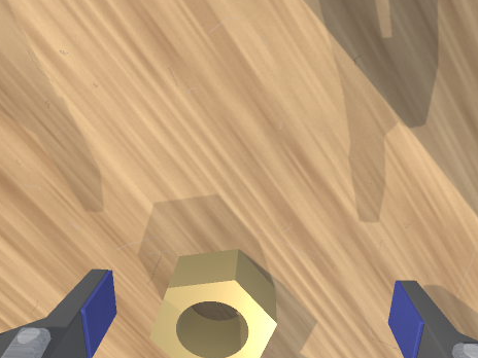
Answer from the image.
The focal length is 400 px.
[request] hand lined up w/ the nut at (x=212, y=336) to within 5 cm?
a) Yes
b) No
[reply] a
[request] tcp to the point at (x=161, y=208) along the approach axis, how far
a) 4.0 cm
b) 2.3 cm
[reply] b
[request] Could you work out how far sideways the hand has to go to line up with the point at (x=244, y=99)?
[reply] left: 0.3 cm
